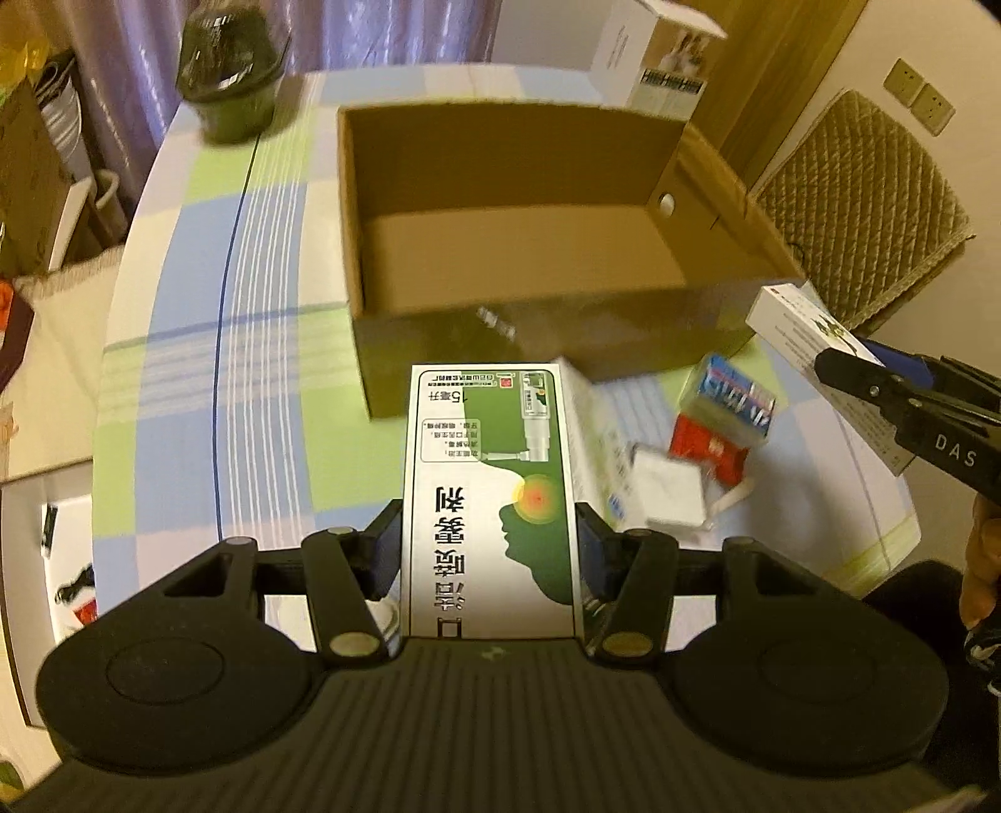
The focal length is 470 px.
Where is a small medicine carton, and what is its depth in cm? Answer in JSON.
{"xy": [488, 557], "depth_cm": 11.7}
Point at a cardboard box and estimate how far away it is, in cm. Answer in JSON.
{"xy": [502, 229], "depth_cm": 40.0}
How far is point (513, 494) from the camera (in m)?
0.126
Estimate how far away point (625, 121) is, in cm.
33.9
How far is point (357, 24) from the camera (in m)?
0.917
